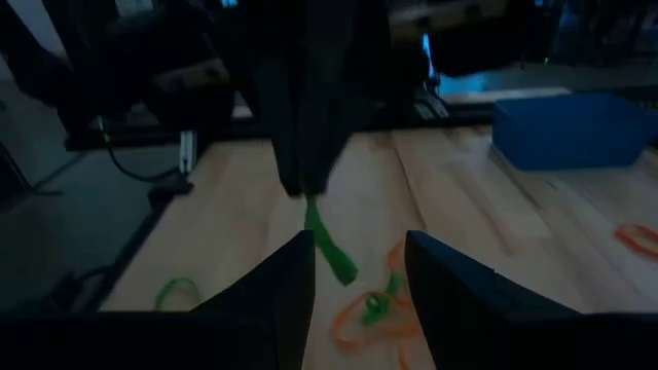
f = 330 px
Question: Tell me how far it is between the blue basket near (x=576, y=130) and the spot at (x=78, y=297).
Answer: distance from the blue basket near (x=576, y=130) to the spot at (x=78, y=297) is roughly 605mm

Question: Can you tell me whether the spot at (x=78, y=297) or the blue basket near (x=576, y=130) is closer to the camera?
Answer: Looking at the spot at (x=78, y=297) and the blue basket near (x=576, y=130), the camera sits closer to the spot at (x=78, y=297).

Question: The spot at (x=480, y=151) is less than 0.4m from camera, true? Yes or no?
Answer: No

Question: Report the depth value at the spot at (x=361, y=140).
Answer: The spot at (x=361, y=140) is at a depth of 595mm.

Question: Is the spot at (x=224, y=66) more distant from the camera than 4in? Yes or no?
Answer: Yes

